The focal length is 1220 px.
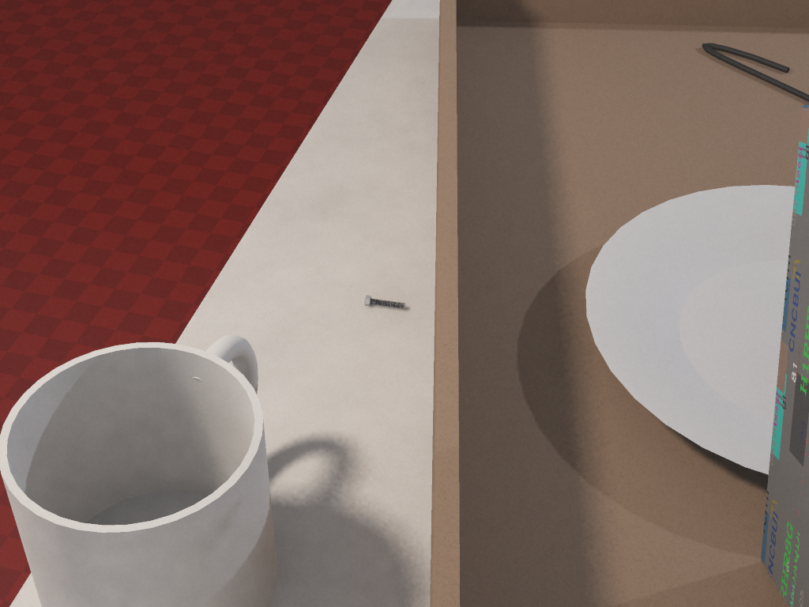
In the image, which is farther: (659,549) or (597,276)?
(597,276)

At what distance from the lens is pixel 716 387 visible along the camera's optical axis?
21.98 inches

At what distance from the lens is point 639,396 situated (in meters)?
0.532

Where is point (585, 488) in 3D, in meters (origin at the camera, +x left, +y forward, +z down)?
(-0.076, 0.517, 0.078)

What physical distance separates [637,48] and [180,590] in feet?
1.719

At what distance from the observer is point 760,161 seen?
70.7 centimetres

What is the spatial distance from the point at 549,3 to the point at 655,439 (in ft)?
1.273

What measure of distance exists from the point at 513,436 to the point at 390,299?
111 millimetres

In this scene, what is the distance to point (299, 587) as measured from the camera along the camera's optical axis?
481 millimetres

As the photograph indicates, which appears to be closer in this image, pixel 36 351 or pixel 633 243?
pixel 633 243

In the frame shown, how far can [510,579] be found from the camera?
481 millimetres

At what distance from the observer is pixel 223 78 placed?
2.143 m

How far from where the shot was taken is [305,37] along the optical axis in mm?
2259

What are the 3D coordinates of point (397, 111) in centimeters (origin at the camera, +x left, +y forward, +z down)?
(0.4, 75.1, -11.7)

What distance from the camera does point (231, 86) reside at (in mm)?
2123

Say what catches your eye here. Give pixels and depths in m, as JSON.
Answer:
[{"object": "bolt", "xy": [382, 303], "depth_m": 0.608}]

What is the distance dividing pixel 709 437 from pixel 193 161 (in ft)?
5.013

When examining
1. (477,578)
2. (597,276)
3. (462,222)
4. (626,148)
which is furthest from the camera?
(626,148)
